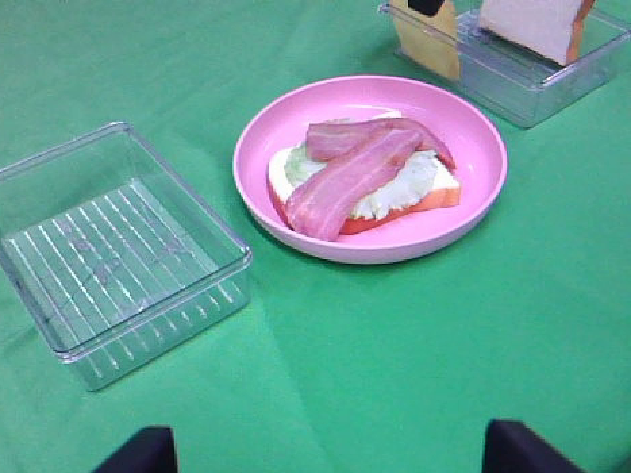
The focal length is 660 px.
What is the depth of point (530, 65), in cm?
64.6
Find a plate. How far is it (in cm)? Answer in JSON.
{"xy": [414, 235], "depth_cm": 49.2}
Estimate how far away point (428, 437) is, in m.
0.392
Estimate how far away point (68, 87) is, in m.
0.654
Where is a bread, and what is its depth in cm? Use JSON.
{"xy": [542, 26], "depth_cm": 63.0}
